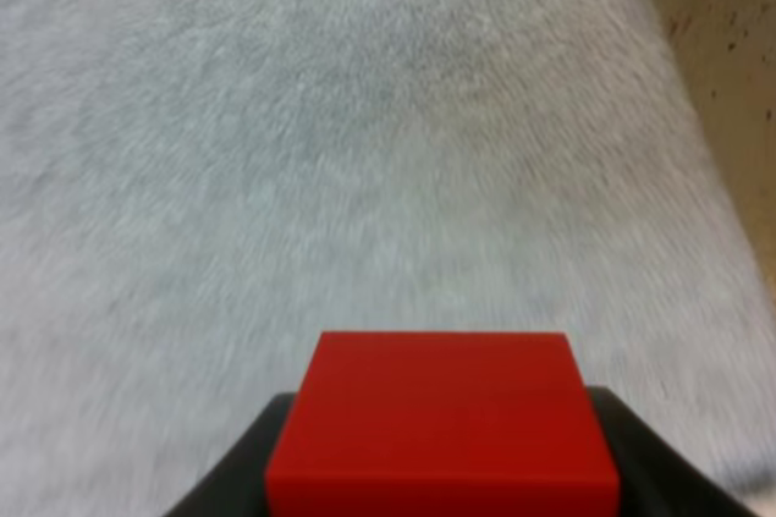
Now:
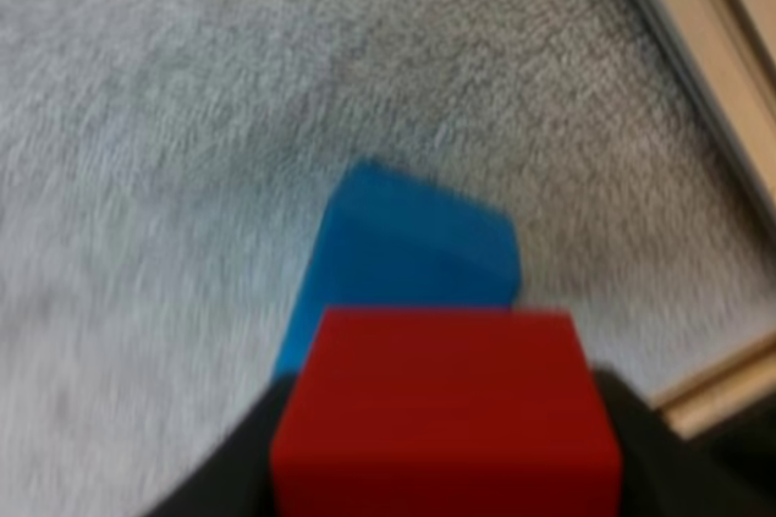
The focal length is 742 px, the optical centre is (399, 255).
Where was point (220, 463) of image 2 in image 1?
on the gripper
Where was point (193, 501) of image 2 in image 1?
on the gripper
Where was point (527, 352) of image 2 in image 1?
on the gripper
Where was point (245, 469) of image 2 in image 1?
on the gripper
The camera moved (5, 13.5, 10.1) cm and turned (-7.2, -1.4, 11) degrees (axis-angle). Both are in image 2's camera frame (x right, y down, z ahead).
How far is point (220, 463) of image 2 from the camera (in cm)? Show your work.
In image 1: it moves with the camera, so can't triangulate
Depth by eye ≈ 9.4 cm
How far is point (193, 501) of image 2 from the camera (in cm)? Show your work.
In image 1: it moves with the camera, so can't triangulate
Depth by eye ≈ 8.7 cm
